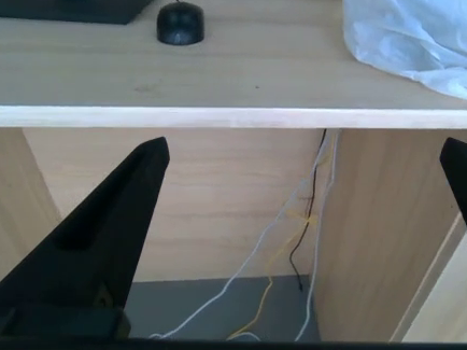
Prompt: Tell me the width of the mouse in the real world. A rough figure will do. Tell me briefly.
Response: The real width of the mouse is roughly 0.05 m.

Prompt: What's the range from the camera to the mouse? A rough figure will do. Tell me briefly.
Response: The camera is separated from the mouse by 0.37 m.

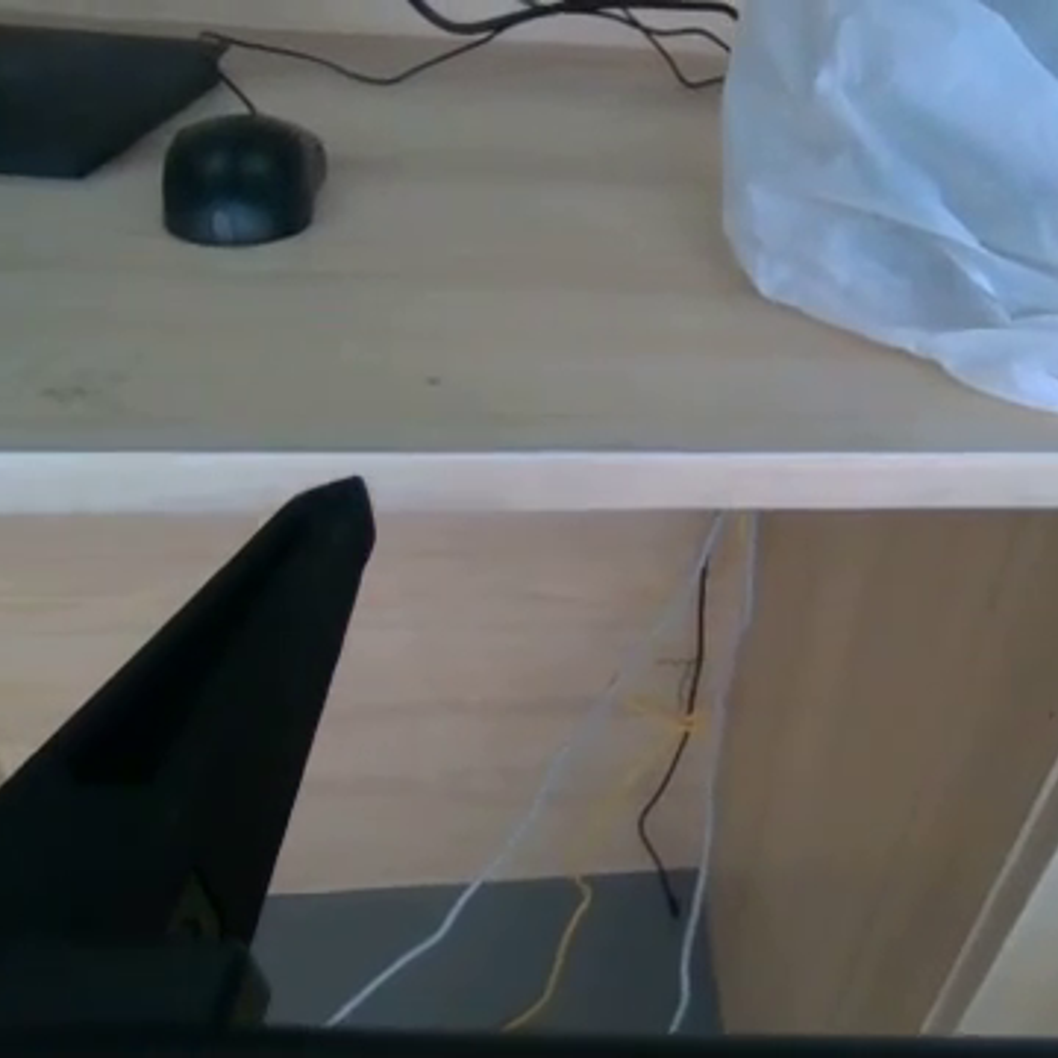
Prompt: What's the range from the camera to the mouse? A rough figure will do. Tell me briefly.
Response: The camera is separated from the mouse by 0.34 m.

